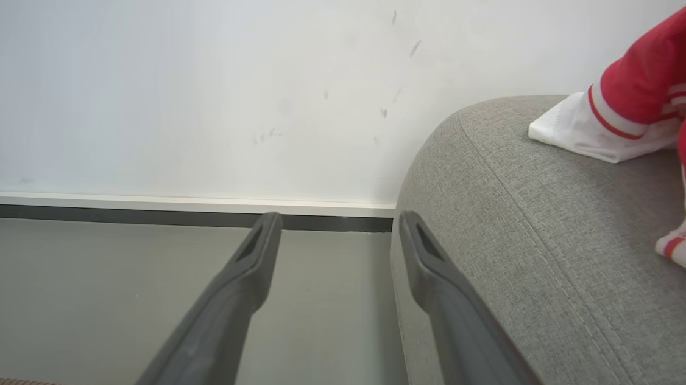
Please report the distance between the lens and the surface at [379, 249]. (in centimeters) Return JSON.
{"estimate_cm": 55.8}
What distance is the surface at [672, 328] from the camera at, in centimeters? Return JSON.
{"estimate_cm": 10.1}
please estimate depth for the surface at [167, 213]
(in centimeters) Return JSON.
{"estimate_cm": 57.9}
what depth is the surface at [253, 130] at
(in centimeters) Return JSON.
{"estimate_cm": 47.6}
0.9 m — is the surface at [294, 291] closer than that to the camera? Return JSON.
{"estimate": true}
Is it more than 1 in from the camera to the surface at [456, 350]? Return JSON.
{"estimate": true}
